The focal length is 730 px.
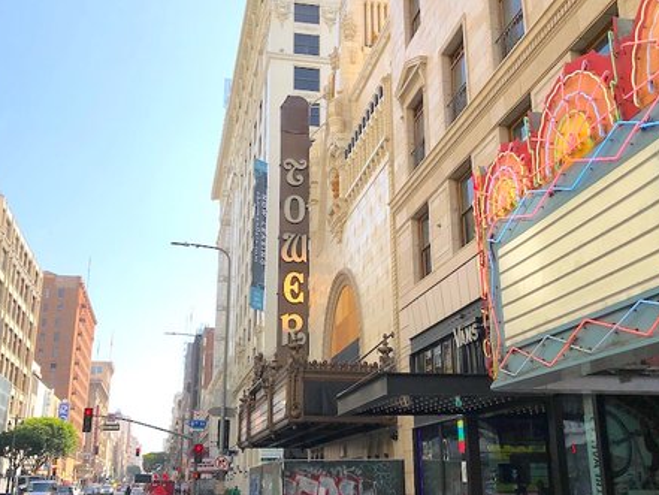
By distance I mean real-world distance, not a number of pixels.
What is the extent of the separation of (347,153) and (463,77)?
41.7ft

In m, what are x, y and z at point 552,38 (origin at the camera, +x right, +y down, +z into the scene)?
(4.27, -4.02, 14.08)

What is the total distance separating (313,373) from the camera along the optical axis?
23.8m

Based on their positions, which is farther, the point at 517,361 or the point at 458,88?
the point at 458,88

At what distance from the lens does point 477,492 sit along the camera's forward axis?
56.7 ft

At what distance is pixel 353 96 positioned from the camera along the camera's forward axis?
108 feet

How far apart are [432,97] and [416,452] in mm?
10168

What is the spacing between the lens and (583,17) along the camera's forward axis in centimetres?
1302

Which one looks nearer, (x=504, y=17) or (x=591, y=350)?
(x=591, y=350)

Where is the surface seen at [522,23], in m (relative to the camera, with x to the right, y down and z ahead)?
(4.23, -4.92, 16.10)

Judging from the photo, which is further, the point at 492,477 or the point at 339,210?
the point at 339,210

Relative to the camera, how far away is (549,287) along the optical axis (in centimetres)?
891

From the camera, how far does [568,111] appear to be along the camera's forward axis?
891 cm

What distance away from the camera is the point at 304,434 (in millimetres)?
28760

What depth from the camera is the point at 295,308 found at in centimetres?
3393

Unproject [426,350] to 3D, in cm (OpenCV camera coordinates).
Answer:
(269, 286, 2041)

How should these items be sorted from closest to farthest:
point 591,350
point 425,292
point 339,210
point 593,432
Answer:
point 591,350
point 593,432
point 425,292
point 339,210

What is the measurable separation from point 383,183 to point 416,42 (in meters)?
5.29

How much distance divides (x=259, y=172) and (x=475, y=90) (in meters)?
36.4

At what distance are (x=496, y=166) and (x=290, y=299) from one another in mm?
23571

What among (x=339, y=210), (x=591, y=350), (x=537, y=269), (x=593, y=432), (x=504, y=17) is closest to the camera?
(x=591, y=350)

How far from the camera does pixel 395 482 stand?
21.7m

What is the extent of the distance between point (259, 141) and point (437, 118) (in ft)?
149
